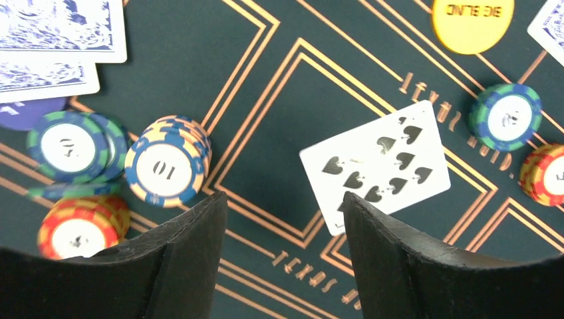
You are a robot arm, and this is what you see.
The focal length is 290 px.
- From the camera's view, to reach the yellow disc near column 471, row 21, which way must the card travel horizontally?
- Right.
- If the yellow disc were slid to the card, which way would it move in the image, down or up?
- Down.
